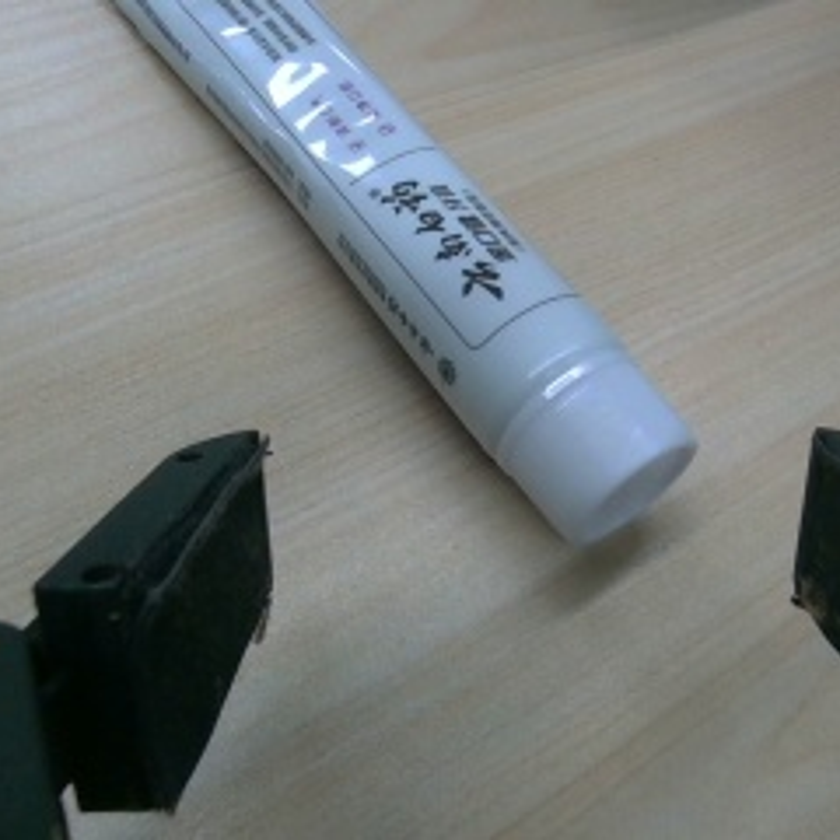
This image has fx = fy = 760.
Find the true width of the cap. Measure in cm. Roughly is fine. Spell it out.
Three centimetres
Estimate how far from the lens the cap is. Measure in cm. Roughly is fine. Spell it out.
Twelve centimetres
